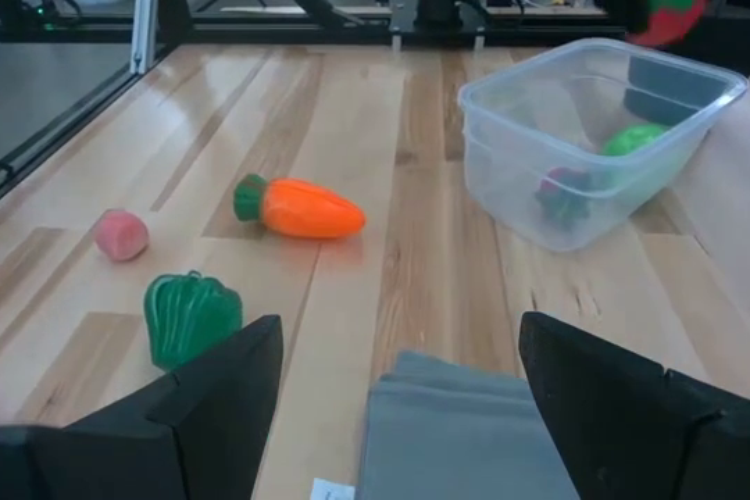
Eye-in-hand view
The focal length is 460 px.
Determine the left-right offset of the green toy pepper @ x=193, y=307 from the fingertips. Answer: left 94 mm
What advance is still needed to bring the fingertips level with the green toy pepper @ x=193, y=307? Answer: approx. 108 mm
